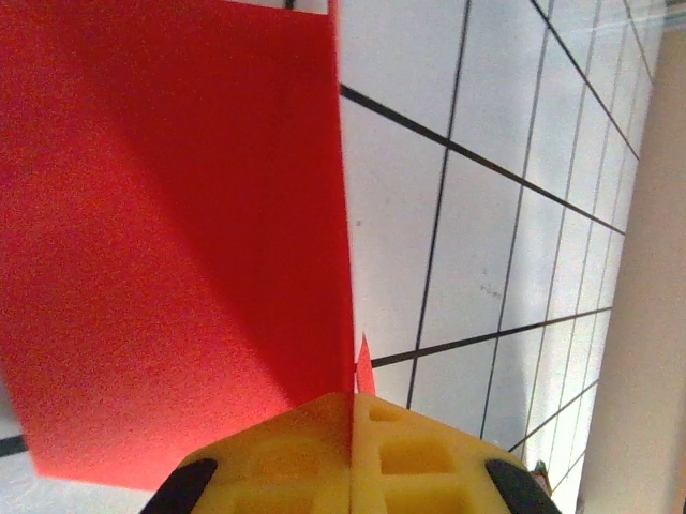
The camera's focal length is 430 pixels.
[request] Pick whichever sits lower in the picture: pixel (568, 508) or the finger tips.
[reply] pixel (568, 508)
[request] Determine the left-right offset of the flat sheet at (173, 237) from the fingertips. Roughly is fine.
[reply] 0.04 m left
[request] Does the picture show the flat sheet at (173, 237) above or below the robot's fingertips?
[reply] above
